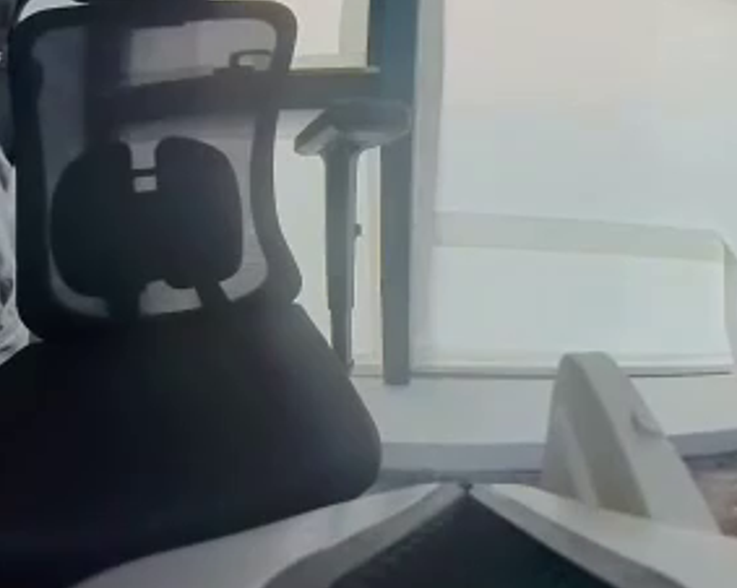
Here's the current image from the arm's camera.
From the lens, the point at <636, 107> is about 0.877 m away.
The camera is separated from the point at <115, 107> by 0.610 m.
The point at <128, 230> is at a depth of 0.646 m.
